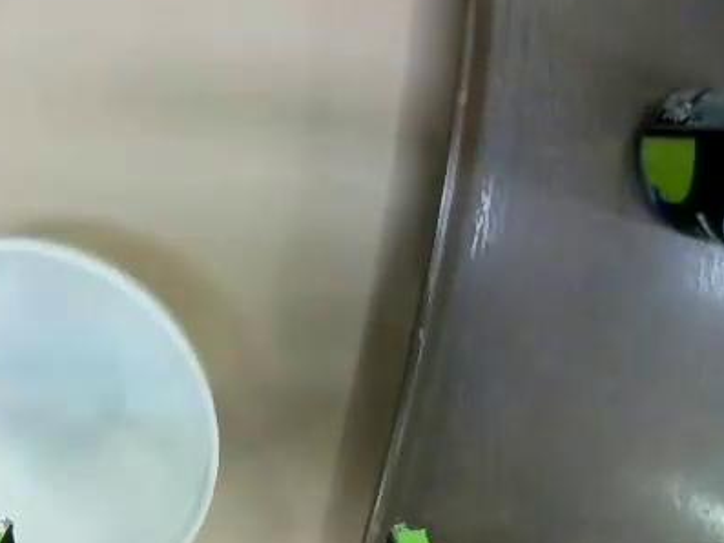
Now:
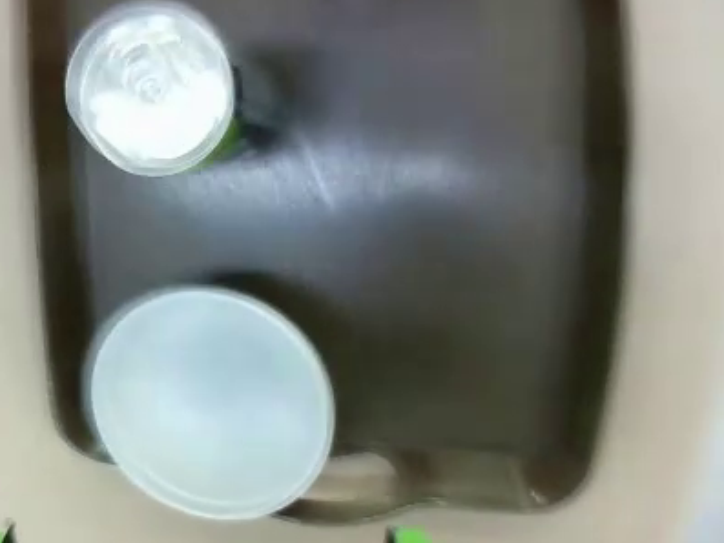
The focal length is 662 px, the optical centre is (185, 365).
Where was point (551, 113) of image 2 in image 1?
out of view
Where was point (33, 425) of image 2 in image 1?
out of view
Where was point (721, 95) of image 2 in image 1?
out of view
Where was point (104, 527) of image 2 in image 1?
out of view
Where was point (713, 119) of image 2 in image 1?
out of view
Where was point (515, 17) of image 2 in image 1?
out of view
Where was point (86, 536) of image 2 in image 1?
out of view
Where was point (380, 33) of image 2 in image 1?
out of view
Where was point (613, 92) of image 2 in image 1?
out of view
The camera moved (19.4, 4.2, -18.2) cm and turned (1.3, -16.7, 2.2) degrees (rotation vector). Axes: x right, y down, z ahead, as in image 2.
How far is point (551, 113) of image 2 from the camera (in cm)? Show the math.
In image 1: out of view, so can't triangulate
Depth by eye ≈ 25.9 cm
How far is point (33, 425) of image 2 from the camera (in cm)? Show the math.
In image 1: out of view, so can't triangulate
Depth by eye ≈ 40.7 cm
